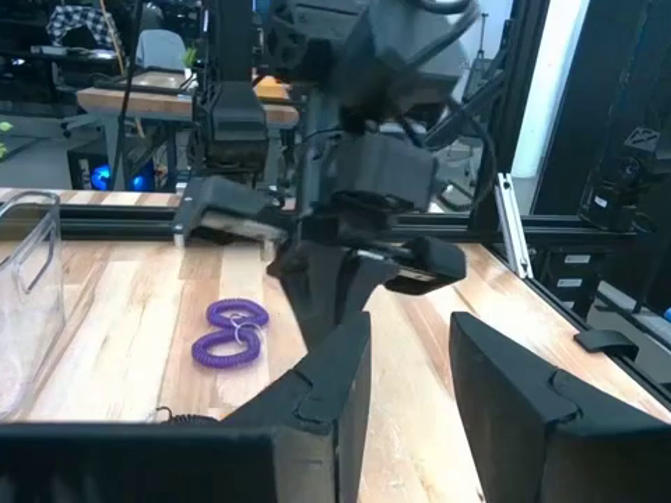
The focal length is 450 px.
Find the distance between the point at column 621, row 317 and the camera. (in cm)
222.9 cm.

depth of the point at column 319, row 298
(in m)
0.278 m.

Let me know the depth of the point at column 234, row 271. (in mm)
521 mm.

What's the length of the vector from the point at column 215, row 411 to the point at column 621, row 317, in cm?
248.0 cm.

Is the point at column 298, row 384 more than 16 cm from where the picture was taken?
No.

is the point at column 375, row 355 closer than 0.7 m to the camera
Yes.

